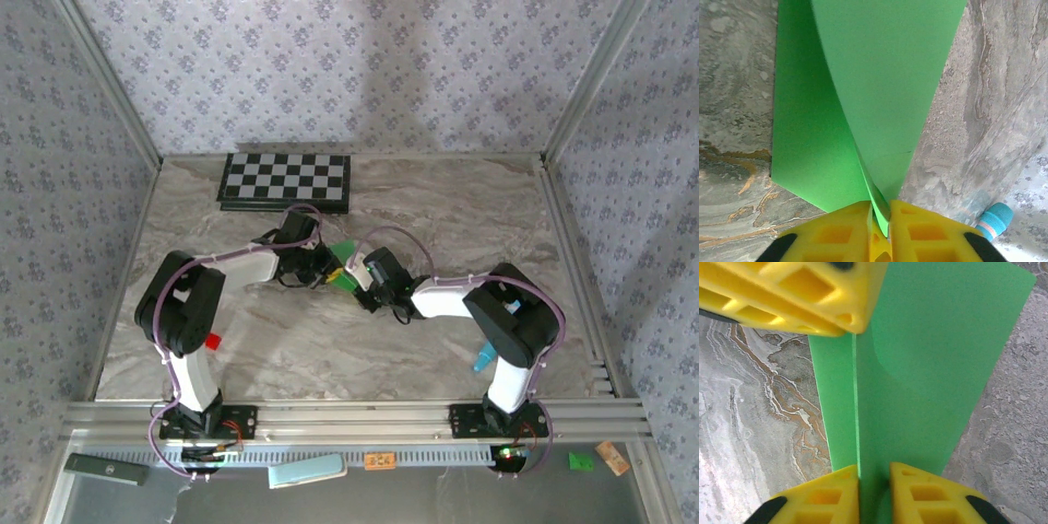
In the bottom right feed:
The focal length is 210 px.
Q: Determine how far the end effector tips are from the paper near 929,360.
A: 0.060 m from the fingertips.
